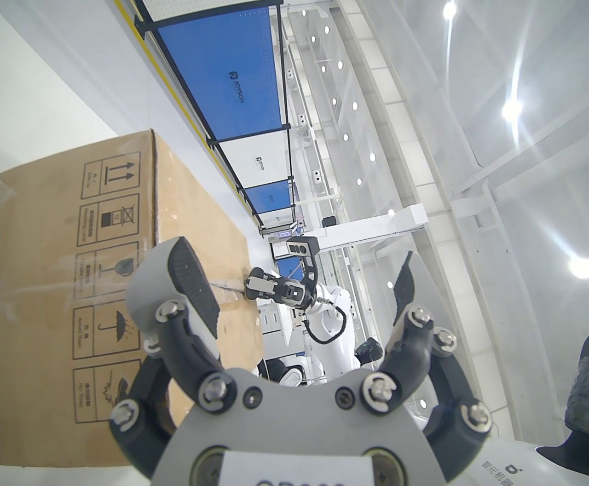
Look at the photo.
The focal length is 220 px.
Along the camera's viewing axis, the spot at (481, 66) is 4.360 meters out.
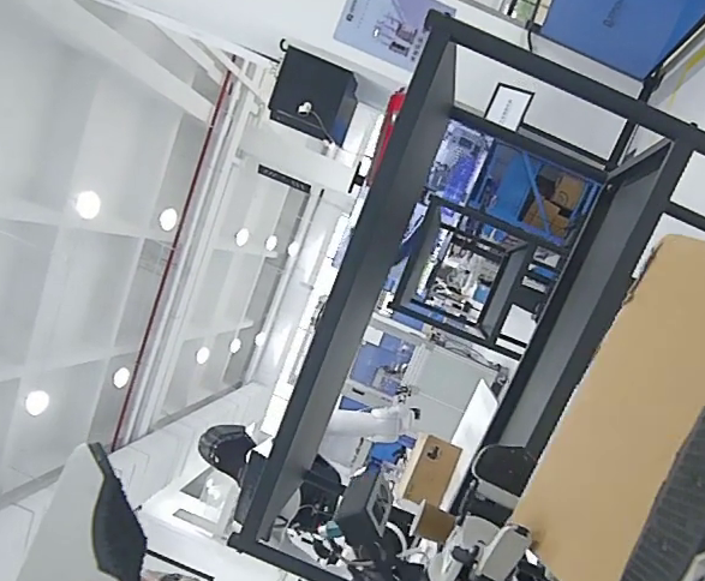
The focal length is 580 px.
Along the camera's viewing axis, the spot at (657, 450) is 0.315 meters out.
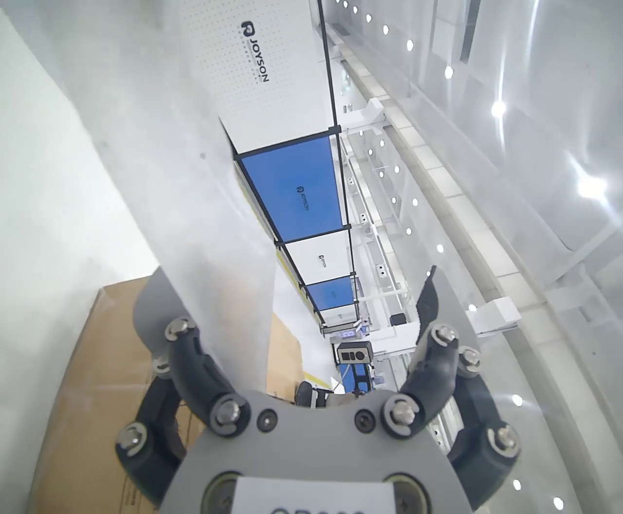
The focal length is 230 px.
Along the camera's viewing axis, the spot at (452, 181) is 8.234 meters out.
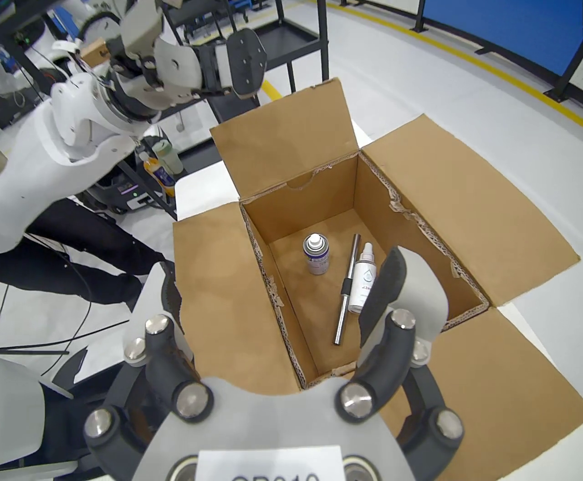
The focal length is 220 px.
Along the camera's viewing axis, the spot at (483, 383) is 0.194 meters out.
